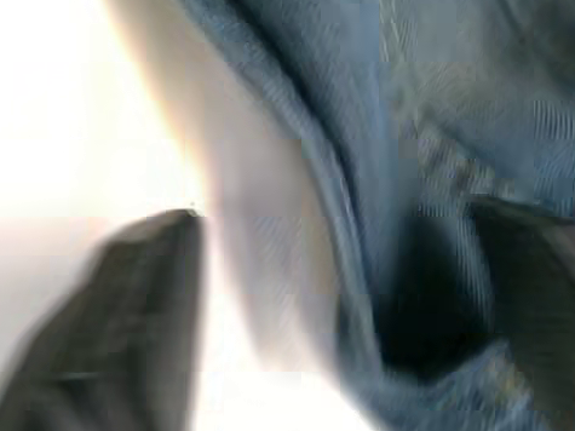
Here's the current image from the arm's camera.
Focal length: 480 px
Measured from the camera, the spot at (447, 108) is 12.5 centimetres away.
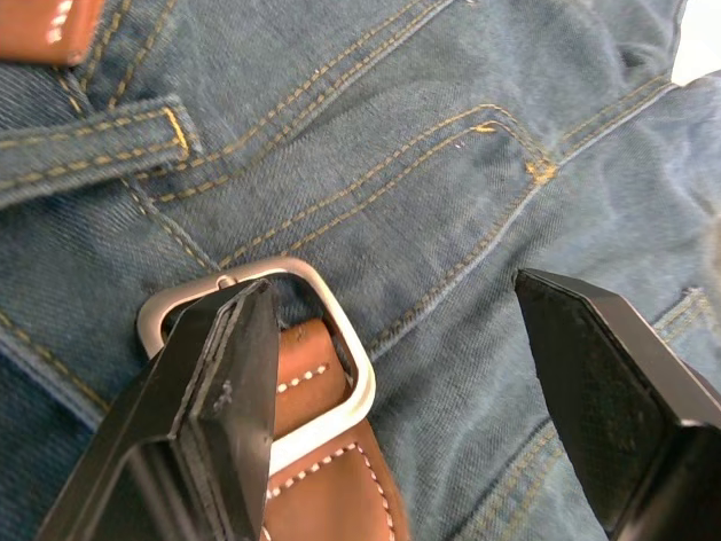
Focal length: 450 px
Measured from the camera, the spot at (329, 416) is 10.2 centimetres away.
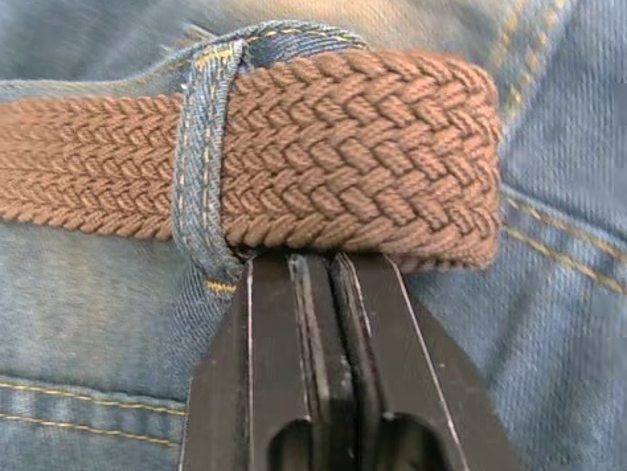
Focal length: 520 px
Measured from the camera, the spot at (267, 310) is 6.6 centimetres away.
